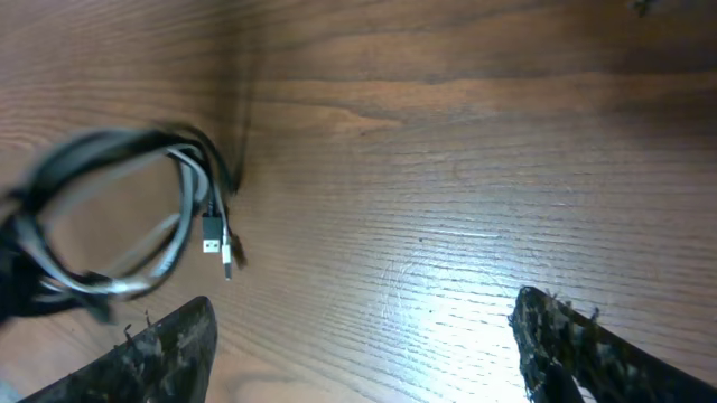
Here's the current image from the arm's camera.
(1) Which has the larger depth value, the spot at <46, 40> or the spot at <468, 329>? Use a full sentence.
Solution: Of the spot at <46, 40> and the spot at <468, 329>, the more remote from the camera is the spot at <46, 40>.
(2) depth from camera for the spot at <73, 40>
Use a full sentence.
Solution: The distance from the camera to the spot at <73, 40> is 0.370 metres.
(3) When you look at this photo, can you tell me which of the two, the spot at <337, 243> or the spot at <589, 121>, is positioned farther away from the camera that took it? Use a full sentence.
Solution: Of the two, the spot at <337, 243> and the spot at <589, 121>, the farther is the spot at <337, 243>.
